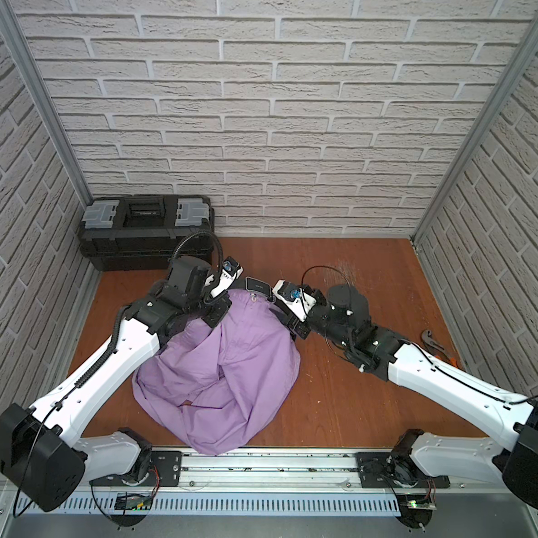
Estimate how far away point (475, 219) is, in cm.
96.0
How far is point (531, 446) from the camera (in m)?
0.400
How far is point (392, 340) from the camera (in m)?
0.576
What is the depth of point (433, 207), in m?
1.134
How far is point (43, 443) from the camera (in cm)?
38.6
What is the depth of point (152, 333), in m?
0.509
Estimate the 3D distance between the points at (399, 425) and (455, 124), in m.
0.842
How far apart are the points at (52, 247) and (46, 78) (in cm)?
44.2
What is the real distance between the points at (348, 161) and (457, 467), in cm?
82.7
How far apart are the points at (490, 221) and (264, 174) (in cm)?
65.7
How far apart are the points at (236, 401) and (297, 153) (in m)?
0.735
